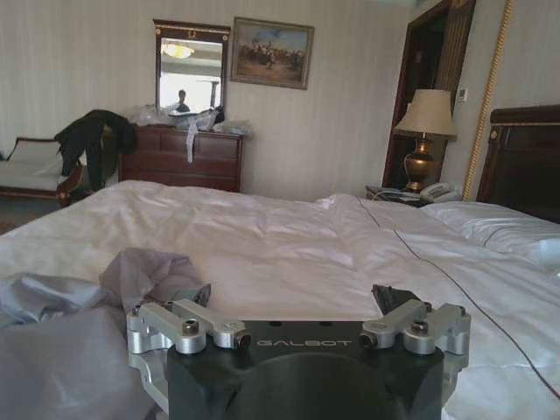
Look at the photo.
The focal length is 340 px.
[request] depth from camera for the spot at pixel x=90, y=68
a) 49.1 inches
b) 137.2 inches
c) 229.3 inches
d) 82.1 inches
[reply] b
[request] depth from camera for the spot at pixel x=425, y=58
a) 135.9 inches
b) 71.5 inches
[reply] a
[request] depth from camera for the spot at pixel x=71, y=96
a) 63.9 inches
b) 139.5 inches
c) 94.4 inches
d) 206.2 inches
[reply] b
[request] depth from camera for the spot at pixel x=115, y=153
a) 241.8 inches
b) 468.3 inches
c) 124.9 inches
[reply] c
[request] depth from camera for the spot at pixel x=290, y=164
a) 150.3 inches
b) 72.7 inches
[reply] a
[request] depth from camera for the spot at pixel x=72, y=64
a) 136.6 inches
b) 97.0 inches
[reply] a
